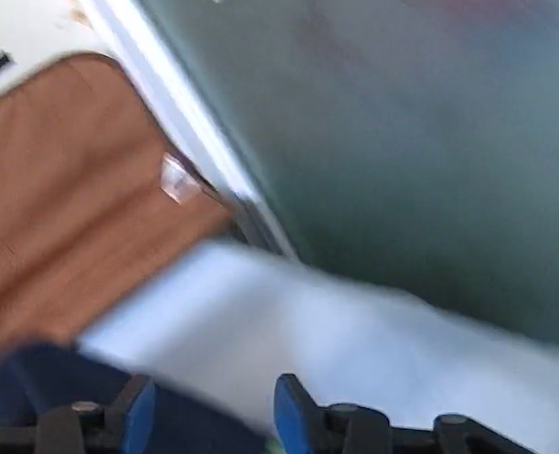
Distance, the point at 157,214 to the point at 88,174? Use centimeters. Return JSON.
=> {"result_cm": 7.2}
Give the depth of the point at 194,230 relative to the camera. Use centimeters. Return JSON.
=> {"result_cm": 43.7}
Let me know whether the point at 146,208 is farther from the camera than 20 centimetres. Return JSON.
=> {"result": true}
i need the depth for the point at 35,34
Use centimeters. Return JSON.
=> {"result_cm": 39.8}
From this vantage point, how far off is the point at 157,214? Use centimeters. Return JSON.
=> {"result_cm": 42.8}
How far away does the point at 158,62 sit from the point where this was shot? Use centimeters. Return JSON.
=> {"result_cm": 39.1}
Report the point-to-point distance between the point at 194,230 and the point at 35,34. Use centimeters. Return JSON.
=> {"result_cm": 23.7}
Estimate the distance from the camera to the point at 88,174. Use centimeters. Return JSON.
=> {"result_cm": 41.7}
